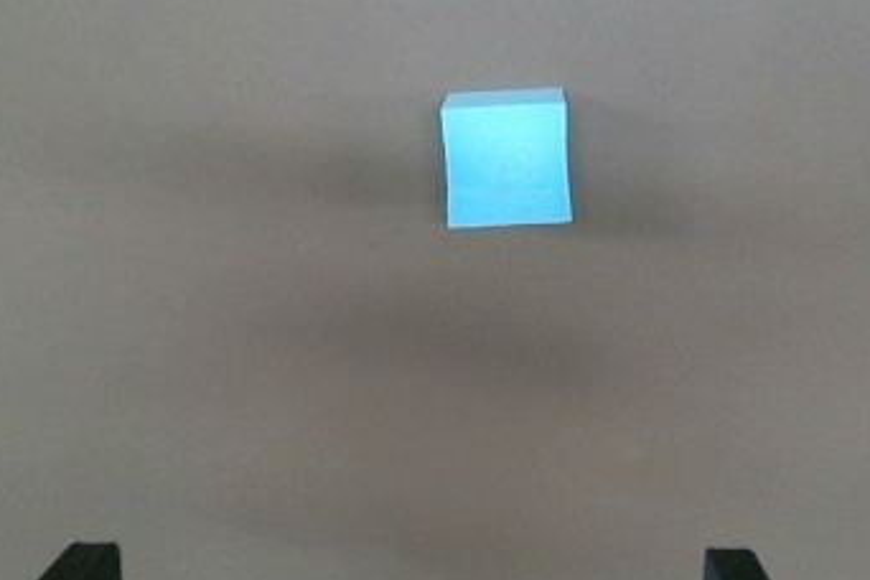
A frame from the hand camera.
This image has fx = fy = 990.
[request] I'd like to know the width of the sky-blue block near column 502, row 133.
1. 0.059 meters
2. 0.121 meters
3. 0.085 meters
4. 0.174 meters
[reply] 1. 0.059 meters
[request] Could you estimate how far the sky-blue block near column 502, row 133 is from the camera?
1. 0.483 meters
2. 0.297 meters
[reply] 1. 0.483 meters
